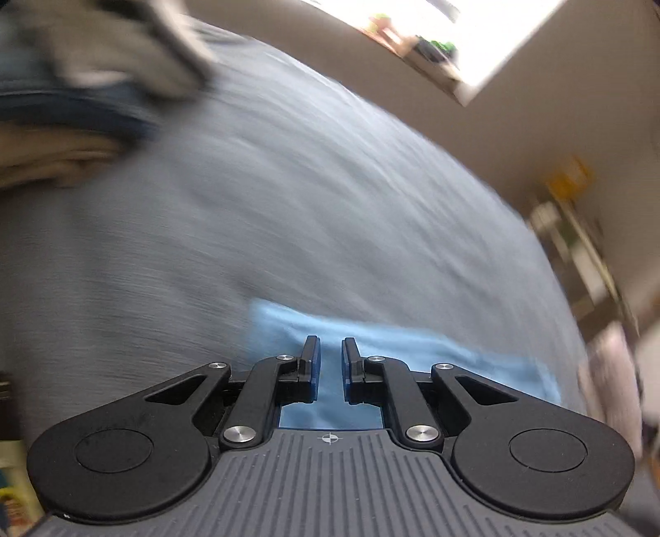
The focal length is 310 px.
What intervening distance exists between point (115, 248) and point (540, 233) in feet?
4.310

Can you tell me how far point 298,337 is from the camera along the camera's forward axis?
0.198 meters

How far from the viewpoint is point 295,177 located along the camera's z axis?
322 millimetres

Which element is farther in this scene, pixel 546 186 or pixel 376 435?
pixel 546 186

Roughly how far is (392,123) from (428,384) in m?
0.727

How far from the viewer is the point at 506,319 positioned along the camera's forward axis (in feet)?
1.378

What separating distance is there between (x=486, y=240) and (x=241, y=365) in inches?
21.53

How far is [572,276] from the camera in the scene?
3.997 ft

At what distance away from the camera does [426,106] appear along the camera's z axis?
50.00 inches

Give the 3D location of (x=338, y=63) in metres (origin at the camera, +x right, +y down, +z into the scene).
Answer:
(0.029, -0.931, 1.140)

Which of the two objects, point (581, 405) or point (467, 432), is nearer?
point (467, 432)

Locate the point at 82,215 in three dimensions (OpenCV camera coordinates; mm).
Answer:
(-177, -42, 165)

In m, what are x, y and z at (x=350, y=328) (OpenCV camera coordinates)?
(0.014, 0.040, 0.229)

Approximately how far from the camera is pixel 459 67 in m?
1.308

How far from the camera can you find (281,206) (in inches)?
11.05

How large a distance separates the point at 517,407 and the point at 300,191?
0.285 meters

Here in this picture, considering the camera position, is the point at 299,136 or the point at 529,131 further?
the point at 529,131

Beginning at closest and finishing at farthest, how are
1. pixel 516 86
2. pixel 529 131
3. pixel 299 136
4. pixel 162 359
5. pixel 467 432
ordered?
pixel 467 432 < pixel 162 359 < pixel 299 136 < pixel 516 86 < pixel 529 131

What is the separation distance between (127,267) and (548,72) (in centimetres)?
178.2

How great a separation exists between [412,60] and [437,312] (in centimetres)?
140.9

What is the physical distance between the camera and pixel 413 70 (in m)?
1.149

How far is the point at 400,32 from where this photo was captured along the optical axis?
1.241 metres

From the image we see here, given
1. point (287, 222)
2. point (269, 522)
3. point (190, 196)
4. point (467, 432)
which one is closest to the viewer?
point (269, 522)
